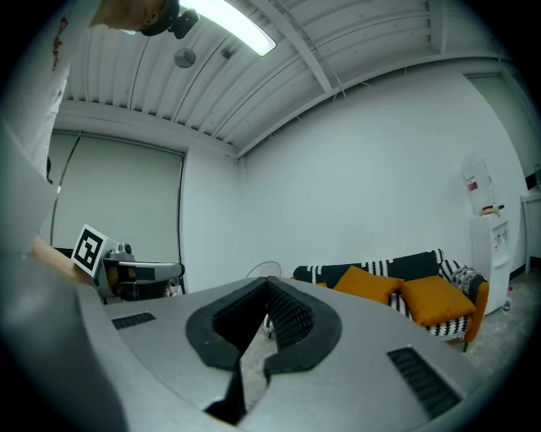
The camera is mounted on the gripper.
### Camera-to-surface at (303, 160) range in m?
1.62

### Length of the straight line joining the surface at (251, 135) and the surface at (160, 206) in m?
1.86

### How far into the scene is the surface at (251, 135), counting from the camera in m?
2.09

